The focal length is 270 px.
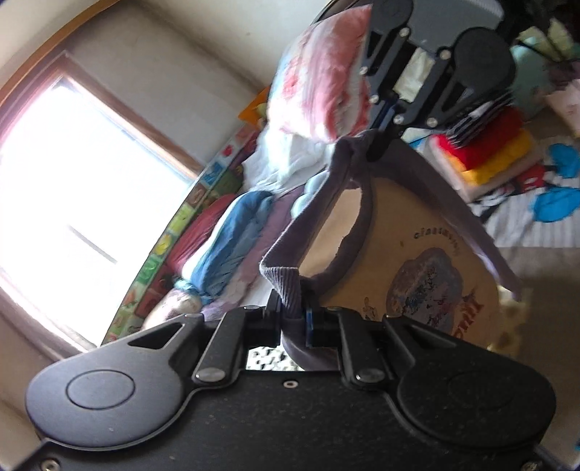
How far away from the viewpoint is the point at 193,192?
1477 millimetres

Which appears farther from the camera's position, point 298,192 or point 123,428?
point 298,192

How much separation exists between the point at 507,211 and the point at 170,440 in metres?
0.602

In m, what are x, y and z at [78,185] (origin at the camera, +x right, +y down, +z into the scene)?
(-1.284, -0.290, 1.233)

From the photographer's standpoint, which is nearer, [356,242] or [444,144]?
[356,242]

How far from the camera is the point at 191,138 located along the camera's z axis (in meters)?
1.518

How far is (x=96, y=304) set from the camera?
1242 mm

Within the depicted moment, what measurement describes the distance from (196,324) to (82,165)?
69.19 inches

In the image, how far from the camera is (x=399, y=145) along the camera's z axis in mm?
207

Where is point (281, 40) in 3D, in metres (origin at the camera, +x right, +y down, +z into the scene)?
(-0.060, -1.125, 1.284)

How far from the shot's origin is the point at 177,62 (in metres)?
1.457

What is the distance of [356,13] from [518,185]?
82.1 cm

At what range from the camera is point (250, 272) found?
3.675ft

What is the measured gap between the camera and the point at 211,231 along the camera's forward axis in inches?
51.26

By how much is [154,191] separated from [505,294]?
171.0 centimetres

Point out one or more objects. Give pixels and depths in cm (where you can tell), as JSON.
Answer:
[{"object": "blue garment", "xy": [232, 239], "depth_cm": 116.0}, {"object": "rumpled pink-and-white blanket", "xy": [326, 83], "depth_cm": 80.3}, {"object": "tan shirt", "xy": [417, 232]}]

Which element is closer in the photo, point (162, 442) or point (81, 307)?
point (162, 442)

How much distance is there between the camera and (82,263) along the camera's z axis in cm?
122.3
